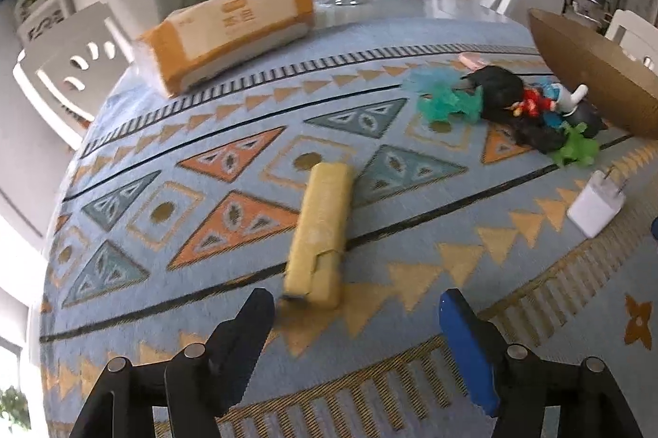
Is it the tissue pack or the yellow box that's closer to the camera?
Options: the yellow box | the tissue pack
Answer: the yellow box
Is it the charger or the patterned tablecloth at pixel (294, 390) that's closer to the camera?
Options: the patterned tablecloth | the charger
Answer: the patterned tablecloth
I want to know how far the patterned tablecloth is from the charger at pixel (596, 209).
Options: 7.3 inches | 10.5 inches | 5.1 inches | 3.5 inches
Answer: 7.3 inches
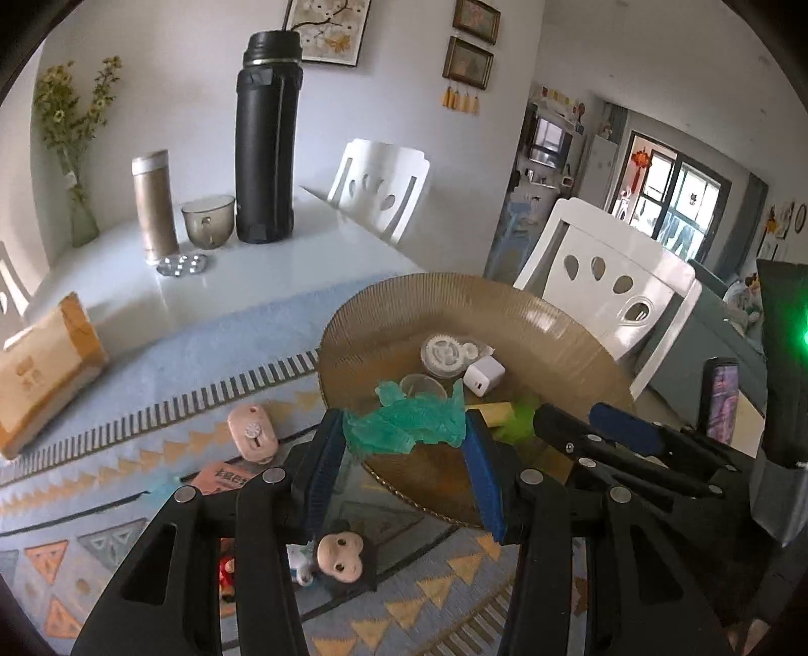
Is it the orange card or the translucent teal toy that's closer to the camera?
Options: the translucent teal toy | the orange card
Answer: the translucent teal toy
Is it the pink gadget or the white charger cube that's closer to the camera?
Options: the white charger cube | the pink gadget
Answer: the pink gadget
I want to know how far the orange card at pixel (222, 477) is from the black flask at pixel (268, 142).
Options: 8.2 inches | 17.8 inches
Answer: 17.8 inches
